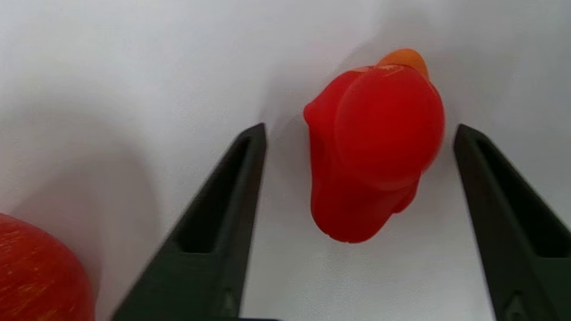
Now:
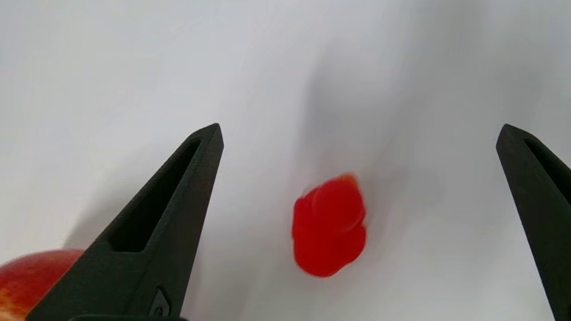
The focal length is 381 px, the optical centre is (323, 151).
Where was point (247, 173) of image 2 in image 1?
[237, 12]
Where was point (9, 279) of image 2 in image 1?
moved
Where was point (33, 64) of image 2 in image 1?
out of view
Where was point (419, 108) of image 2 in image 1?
out of view
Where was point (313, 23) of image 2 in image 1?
out of view
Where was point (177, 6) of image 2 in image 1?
out of view
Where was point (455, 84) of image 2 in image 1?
out of view
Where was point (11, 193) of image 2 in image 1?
out of view
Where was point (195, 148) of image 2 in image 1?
on the gripper
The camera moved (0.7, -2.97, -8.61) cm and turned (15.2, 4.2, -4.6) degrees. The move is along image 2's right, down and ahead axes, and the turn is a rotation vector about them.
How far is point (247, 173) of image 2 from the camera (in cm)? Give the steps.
Match in image 1: (237, 12)
Lens distortion: small
Without the rotation = (237, 12) rotated by (-15.2, -4.2, 4.6) degrees = (220, 110)
Shift in y = 110 − 173 = -63 px
Pixels from centre = 110 − 151 = -41 px
Depth = (focal length × move down − pixels from centre × move ahead) / shift = (381 × (-2.97) − (-41) × (-8.61)) / (-63) = (-1131.57 − 353.01) / (-63) = -1484.58 / (-63) = 23.6 cm
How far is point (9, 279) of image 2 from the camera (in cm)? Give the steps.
Match in image 1: it moved, so can't triangulate
Estimated depth ≈ 15.7 cm
